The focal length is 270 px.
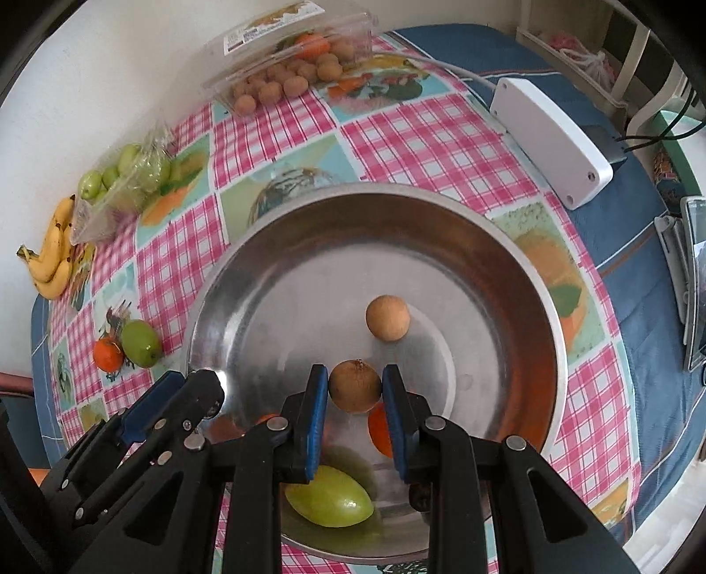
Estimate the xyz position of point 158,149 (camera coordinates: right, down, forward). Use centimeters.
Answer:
(-21.1, -16.8, 20.3)

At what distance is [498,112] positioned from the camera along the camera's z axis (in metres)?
0.17

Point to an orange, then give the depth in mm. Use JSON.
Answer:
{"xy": [380, 431], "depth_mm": 129}

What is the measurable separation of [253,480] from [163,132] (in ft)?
1.14

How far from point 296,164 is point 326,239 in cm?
8.4

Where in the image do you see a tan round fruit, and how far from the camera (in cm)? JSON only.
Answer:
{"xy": [387, 318], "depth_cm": 14.6}

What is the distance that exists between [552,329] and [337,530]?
0.18 metres

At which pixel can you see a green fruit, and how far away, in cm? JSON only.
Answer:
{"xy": [329, 504], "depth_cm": 12.3}

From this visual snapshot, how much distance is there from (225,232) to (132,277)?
0.459ft

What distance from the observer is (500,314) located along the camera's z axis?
14.6 centimetres

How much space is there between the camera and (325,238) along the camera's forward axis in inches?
6.83

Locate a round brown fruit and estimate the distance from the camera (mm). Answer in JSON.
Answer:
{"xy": [354, 385], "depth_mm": 119}

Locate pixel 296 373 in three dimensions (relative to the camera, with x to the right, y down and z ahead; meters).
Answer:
(-0.037, 0.046, 0.173)

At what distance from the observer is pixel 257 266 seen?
0.17 m

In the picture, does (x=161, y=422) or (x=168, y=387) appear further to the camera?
(x=168, y=387)

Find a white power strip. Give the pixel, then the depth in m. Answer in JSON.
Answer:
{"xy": [552, 141], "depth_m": 0.133}

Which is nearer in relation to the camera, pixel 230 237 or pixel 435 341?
pixel 435 341

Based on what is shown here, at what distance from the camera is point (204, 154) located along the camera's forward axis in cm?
23.8

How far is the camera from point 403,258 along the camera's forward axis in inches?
6.64

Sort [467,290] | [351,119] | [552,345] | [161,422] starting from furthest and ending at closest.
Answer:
[351,119] → [467,290] → [552,345] → [161,422]

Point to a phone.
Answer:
(695, 283)

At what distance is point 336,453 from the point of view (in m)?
0.16

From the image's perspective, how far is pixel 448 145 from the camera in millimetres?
180
